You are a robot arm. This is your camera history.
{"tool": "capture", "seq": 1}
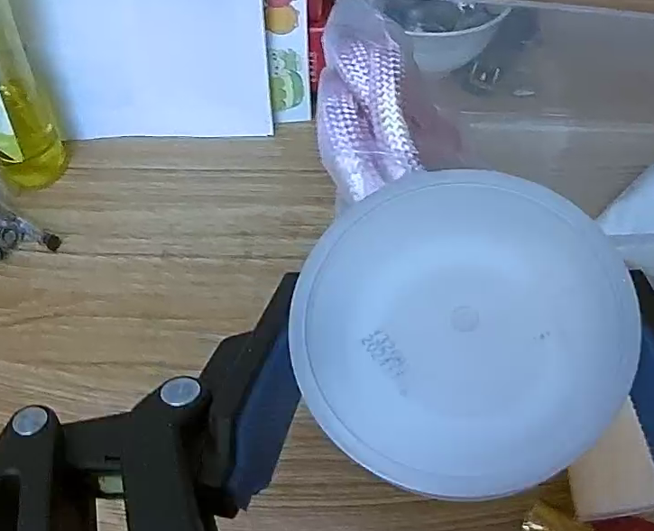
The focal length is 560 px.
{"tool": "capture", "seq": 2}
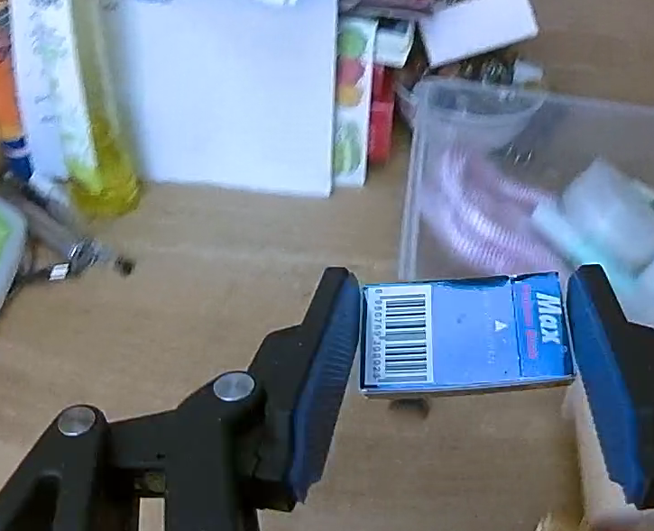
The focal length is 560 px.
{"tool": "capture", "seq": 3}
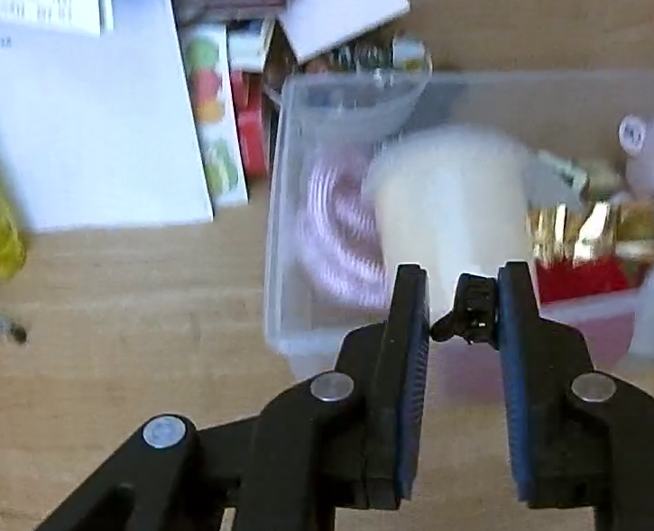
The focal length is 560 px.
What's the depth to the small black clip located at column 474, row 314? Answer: approx. 0.117 meters
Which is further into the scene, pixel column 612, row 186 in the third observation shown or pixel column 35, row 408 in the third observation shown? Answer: pixel column 612, row 186 in the third observation shown
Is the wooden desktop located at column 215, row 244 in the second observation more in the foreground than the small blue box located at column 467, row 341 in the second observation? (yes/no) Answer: no
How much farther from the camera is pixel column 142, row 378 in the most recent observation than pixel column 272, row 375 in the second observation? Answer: 0.159 meters
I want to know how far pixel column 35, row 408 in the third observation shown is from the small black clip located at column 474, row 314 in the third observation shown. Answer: approx. 0.226 meters
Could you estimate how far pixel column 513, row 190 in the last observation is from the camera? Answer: approx. 0.188 meters
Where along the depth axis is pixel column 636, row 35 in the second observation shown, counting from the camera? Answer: approx. 0.355 meters
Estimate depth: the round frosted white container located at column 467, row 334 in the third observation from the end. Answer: approx. 0.095 meters
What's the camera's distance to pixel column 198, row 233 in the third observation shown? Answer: approx. 0.313 meters
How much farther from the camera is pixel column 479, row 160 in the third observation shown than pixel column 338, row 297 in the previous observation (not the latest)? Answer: 0.070 meters
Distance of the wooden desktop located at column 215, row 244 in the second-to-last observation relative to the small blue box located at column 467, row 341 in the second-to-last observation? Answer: approx. 0.222 meters
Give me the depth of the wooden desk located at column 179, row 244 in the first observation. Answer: approx. 0.257 meters
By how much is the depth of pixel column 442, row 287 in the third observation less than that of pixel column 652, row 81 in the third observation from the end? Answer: 0.082 meters
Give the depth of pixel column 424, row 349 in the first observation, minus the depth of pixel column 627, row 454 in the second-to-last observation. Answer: 0.025 meters
